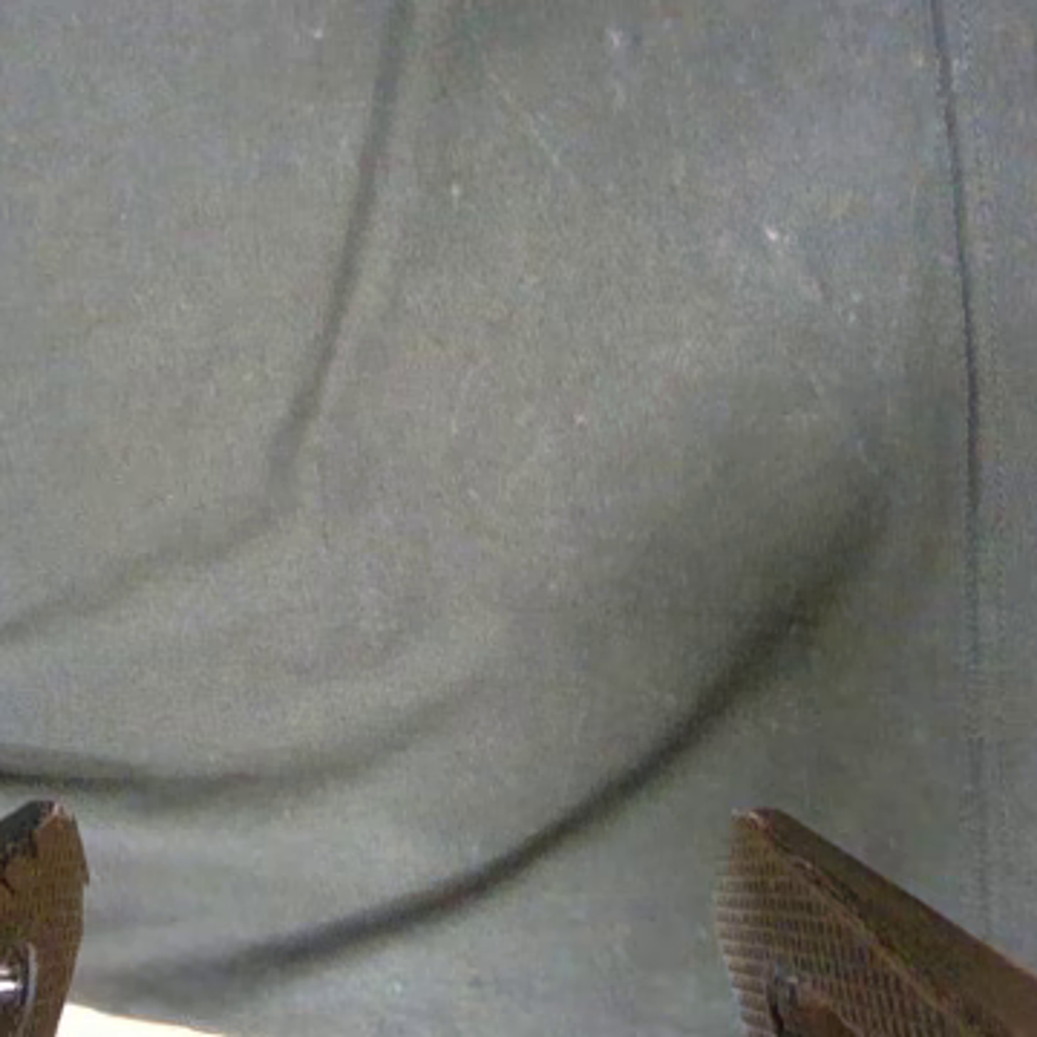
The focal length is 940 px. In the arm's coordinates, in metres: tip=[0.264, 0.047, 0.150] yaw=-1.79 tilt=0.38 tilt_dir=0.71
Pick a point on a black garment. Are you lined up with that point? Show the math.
Black garment: pixel (306, 430)
Where the gripper would land: (586, 529)
Error right in the image ≈ -0.080 m
Error up in the image ≈ 0.022 m
Image right, in the arm's axes = (cos(yaw), sin(yaw)) = (cos(-1.79), sin(-1.79)) = (-0.217, -0.976)
Image up, in the arm's axes = (-sin(yaw), cos(yaw)) = (0.976, -0.217)
Move = error right * image right + error up * image up = -0.080 * (-0.217, -0.976) + 0.022 * (0.976, -0.217) = (0.039, 0.073) m
New position = tip + move = (0.264, 0.047) + (0.039, 0.073) = (0.303, 0.120) m
Length of the move = sqrt(0.039^2 + 0.073^2) = 0.083 m
Lined up (within 0.02 m)? 0.083 >= 0.02, so no
